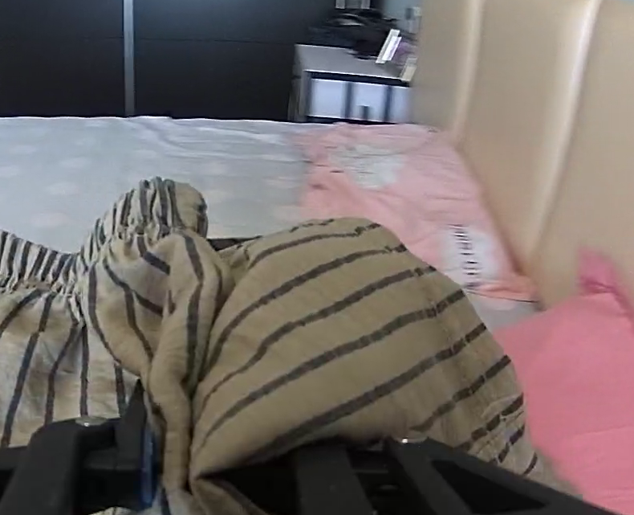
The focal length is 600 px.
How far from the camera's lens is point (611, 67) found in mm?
752

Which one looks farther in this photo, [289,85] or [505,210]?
[289,85]

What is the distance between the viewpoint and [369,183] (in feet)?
3.937

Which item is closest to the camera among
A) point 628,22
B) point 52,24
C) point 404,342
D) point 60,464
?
point 60,464

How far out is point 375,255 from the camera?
0.455 ft

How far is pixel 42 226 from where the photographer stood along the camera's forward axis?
105.1cm

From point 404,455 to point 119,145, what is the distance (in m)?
1.481

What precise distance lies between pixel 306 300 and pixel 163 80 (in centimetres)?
253.5

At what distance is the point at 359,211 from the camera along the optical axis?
43.50 inches

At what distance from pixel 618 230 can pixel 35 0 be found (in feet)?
7.958

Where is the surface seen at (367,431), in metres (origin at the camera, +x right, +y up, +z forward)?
(0.009, -0.029, 0.097)

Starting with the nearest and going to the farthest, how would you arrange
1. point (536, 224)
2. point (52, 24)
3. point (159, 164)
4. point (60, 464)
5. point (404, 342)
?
point (60, 464) < point (404, 342) < point (536, 224) < point (159, 164) < point (52, 24)

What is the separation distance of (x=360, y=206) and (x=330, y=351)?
102.1 cm

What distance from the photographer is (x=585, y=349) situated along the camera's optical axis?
0.641 metres

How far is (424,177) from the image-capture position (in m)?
1.224

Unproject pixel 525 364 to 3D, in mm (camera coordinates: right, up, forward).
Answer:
(243, -120, 654)

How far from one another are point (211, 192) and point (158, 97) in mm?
1424

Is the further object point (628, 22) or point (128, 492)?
point (628, 22)

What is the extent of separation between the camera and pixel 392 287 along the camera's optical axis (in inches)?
5.10

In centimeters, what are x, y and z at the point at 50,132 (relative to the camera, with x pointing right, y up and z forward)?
(-71.5, 34.6, 149.4)

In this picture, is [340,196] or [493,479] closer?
[493,479]

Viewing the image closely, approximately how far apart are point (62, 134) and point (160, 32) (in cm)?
106.6

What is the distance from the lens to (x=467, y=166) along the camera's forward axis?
1.284 m
